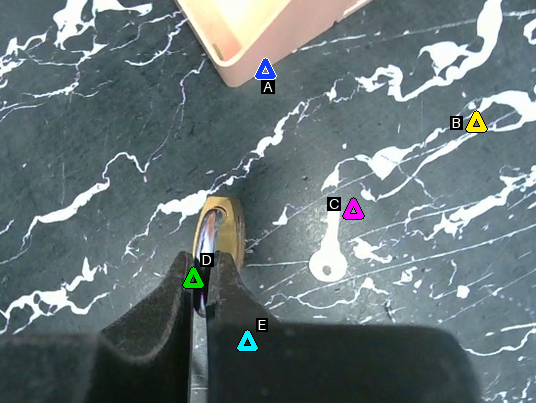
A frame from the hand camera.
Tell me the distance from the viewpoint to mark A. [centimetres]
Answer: 23 cm
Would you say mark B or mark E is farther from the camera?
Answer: Mark B
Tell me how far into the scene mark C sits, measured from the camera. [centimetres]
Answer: 23 cm
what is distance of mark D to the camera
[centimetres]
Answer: 12 cm
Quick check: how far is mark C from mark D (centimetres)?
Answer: 13 cm
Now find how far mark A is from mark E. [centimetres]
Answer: 21 cm
